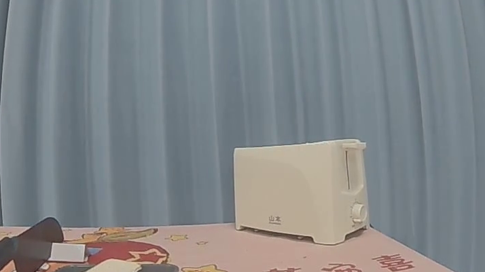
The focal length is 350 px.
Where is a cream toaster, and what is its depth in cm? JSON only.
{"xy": [310, 187], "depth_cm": 54.1}
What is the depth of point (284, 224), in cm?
57.6
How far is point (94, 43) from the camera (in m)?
1.244
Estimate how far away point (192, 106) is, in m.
1.229
